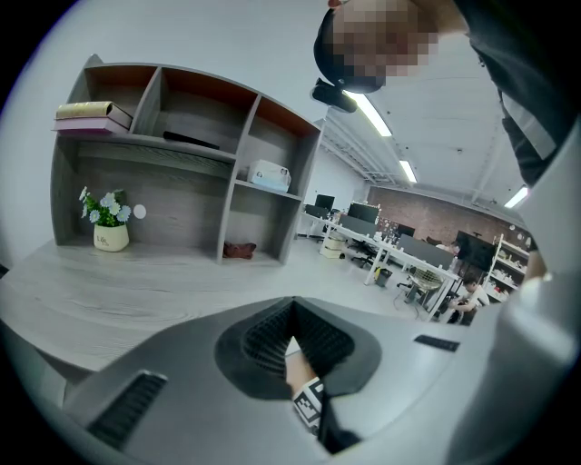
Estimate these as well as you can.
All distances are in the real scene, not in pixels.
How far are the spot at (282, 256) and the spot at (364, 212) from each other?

2.262 m

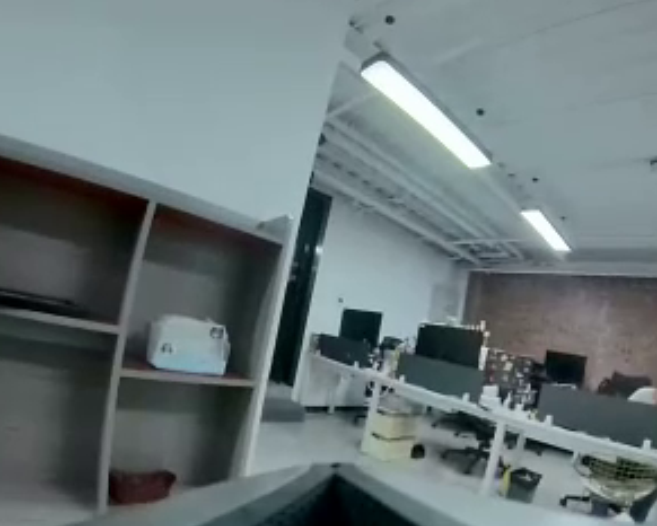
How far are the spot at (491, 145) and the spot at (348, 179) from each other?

1.647 m

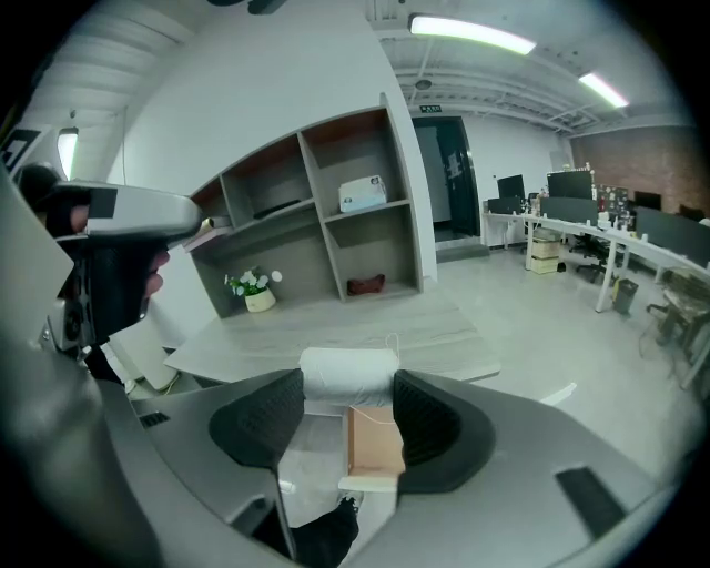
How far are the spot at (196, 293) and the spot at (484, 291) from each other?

2.442 m

